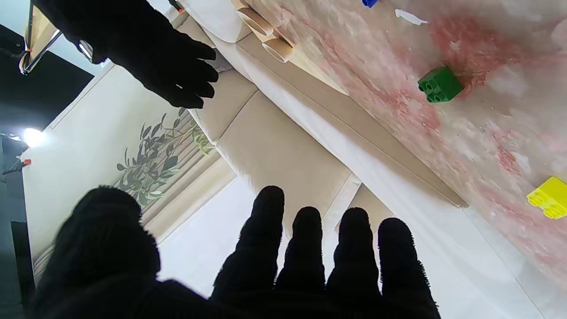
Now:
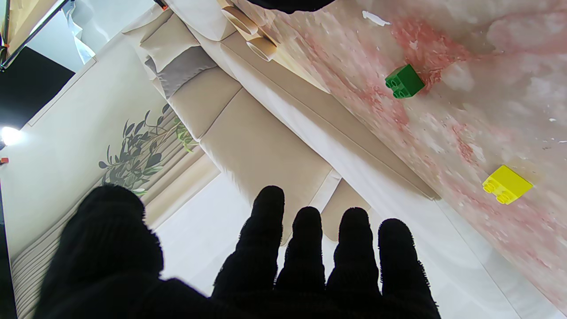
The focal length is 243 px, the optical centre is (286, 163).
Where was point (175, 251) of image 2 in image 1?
[191, 255]
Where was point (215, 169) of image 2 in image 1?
[232, 173]
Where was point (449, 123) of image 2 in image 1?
[489, 129]
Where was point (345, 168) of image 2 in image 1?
[365, 173]
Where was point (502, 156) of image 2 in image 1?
[552, 166]
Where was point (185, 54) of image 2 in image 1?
hidden
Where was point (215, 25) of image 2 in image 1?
[231, 26]
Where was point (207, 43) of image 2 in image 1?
[222, 45]
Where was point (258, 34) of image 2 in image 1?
[273, 35]
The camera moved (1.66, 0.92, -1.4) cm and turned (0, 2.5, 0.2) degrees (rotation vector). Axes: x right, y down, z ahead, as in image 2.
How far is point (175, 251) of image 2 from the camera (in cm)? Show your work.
Same point in image 1: (191, 255)
Lens distortion: small
Without the rotation = (191, 255) rotated by (0, -2.5, -0.2) degrees = (179, 257)
Parallax in y = 257 - 251 = 6 px, too small to triangulate
Depth ~ 63.6 cm
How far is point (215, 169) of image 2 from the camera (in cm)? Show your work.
Same point in image 1: (232, 173)
Lens distortion: small
Without the rotation = (232, 173) rotated by (0, -2.5, -0.2) degrees = (221, 173)
Parallax in x = 221 - 215 = 6 px, too small to triangulate
Depth ~ 66.0 cm
